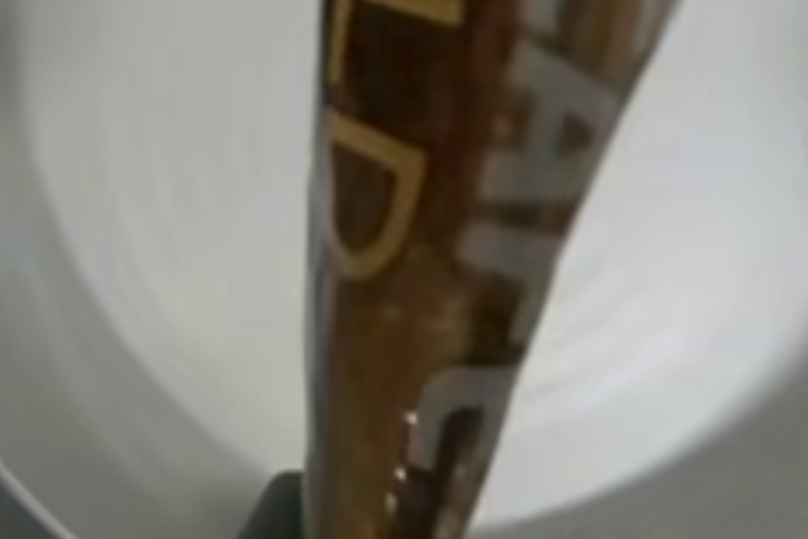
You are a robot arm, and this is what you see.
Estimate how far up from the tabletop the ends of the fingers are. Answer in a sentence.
I'd estimate 8.7 centimeters.
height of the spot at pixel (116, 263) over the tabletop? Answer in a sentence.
It's 0.0 centimeters up.
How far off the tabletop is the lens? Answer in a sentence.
The camera is at 17.7 centimeters.
